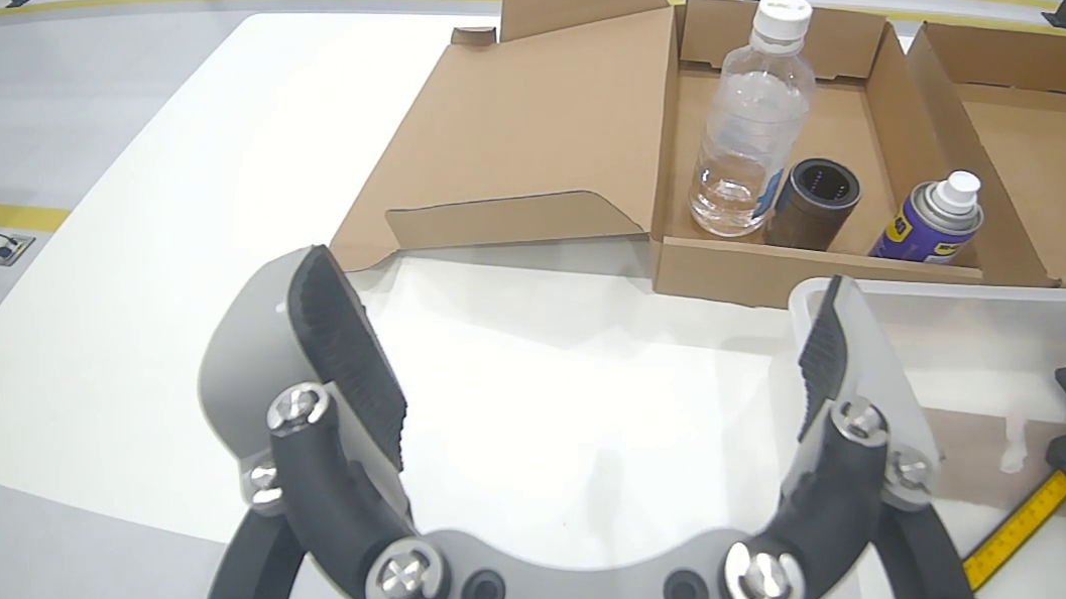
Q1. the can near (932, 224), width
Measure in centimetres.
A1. around 4.5 cm

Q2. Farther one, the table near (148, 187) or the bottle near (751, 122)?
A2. the table

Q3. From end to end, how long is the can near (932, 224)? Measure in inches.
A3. around 2.5 in

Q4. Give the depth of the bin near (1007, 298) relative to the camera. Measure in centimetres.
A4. around 25.7 cm

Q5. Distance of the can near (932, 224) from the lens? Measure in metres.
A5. around 0.288 m

